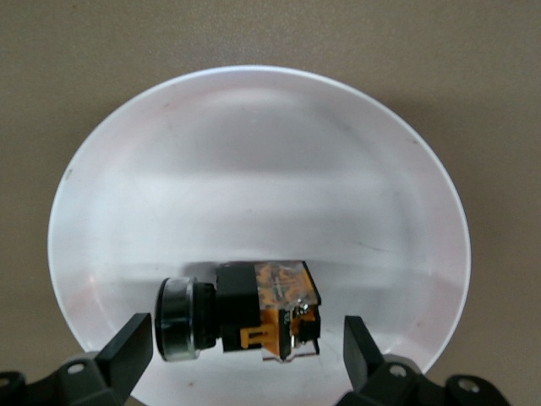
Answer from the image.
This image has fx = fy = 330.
The sideways and vertical offset from the gripper's axis to the switch at [254, 309] is 0.3 cm right and 2.0 cm up.
Relative to the camera, the switch at [254, 309] sits at a depth of 13.4 cm.
